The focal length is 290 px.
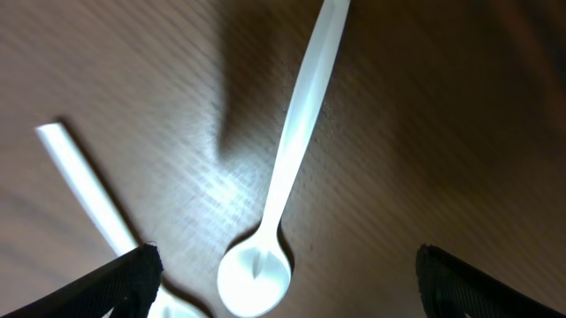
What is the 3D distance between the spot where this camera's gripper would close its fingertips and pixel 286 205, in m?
0.041

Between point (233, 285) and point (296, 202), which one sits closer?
point (296, 202)

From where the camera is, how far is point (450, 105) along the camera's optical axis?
110mm

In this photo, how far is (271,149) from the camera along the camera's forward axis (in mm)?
123

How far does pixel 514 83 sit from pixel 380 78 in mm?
49

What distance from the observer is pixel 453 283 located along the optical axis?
0.243 ft

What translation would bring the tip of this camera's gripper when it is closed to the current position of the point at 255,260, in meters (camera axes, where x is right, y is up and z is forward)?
(-0.014, -0.018, 0.051)

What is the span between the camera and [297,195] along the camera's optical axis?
13.2 cm

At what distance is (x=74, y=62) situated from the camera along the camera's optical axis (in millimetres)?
112

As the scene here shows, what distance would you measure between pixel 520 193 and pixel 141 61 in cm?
16.8

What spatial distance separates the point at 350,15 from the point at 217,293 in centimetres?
15.4

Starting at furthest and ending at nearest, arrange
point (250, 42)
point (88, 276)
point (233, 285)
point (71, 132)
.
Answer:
point (233, 285), point (71, 132), point (250, 42), point (88, 276)

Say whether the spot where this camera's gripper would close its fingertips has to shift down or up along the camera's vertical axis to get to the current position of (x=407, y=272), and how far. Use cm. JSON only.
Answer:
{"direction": "down", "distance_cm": 2.5}

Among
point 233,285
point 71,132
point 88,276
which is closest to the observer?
point 88,276

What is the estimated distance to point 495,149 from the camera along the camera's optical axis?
0.117 meters

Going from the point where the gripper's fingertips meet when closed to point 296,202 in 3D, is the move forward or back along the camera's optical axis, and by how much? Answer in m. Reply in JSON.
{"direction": "forward", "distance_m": 0.038}

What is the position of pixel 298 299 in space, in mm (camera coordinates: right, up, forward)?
(7, -78, 161)

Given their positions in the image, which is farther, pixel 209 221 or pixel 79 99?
pixel 209 221

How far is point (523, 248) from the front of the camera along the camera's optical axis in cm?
13.6

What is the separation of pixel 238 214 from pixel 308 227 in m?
0.034

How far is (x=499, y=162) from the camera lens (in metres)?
0.119

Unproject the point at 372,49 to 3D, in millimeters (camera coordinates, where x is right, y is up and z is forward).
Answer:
(32, 40, 104)

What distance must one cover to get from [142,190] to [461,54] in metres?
0.145

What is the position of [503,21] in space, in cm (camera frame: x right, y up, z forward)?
(7.5, 4.7, 9.7)

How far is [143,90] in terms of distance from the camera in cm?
11.5

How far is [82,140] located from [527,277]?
8.83 inches
